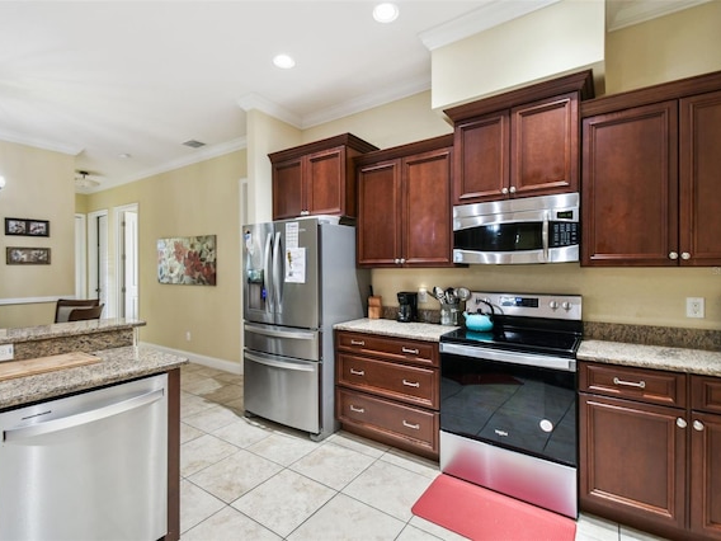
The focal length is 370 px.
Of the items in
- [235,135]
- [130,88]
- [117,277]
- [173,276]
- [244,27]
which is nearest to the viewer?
[244,27]

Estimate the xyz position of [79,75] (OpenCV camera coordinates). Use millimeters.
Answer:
(-2392, -1656, 3078)

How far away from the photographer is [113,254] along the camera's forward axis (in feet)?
21.1

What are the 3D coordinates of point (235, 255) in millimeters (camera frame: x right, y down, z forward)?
(-1605, -186, 4684)

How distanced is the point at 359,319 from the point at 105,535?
7.14 ft

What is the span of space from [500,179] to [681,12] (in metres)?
1.38

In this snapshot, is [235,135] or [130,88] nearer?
[130,88]

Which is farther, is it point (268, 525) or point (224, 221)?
point (224, 221)

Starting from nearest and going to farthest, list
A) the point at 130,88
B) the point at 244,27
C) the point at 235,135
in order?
1. the point at 244,27
2. the point at 130,88
3. the point at 235,135

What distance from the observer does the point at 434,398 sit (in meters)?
2.52

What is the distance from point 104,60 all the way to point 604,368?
159 inches

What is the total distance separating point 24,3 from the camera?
87.4 inches

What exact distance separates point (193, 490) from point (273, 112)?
3288 millimetres

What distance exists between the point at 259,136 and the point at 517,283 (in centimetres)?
269

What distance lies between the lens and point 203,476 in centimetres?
241

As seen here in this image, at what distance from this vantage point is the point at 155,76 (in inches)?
123

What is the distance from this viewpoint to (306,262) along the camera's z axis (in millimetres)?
2908

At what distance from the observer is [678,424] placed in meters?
1.80

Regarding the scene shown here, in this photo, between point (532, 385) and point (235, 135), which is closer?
point (532, 385)

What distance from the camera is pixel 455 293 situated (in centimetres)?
291

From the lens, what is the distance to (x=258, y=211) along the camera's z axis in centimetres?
351

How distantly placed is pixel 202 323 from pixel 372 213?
3.21m

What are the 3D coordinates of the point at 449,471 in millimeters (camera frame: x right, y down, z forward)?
(580, 1311, 2420)
